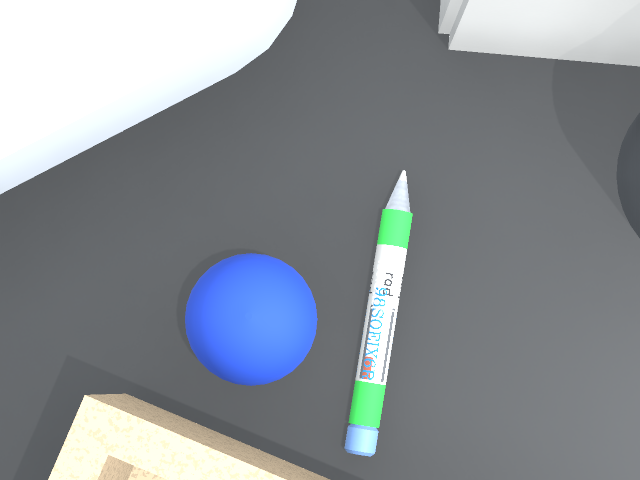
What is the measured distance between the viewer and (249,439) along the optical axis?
404 millimetres

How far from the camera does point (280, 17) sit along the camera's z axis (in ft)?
1.320

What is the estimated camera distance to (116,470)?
14.07 inches

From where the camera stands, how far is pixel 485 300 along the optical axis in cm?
40.9

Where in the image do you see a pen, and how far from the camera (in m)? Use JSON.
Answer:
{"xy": [380, 322], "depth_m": 0.399}

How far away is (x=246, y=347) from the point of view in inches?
14.61

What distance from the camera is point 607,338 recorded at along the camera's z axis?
0.408 metres

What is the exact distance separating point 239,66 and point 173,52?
0.124ft

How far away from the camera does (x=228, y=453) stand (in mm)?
333

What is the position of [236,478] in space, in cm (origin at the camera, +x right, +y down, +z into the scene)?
(-2.0, 5.7, 32.6)

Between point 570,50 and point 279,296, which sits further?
point 570,50

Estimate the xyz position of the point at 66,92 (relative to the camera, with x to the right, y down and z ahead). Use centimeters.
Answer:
(-7.7, -4.5, 41.1)

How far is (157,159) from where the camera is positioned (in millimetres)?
413

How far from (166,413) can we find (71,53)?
11.3 centimetres

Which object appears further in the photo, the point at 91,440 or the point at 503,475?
the point at 503,475

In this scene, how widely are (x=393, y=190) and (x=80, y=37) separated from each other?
0.106 metres

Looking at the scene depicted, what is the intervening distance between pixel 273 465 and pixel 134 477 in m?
0.058

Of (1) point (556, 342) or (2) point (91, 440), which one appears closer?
(2) point (91, 440)
